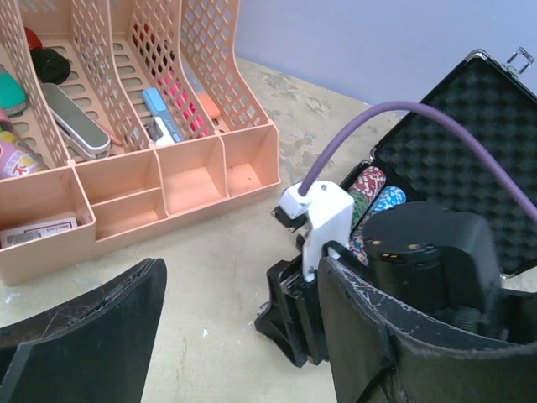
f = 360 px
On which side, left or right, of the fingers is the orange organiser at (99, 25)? For the orange organiser at (99, 25), it's left.
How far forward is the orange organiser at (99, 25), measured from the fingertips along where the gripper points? 33.4 cm forward.
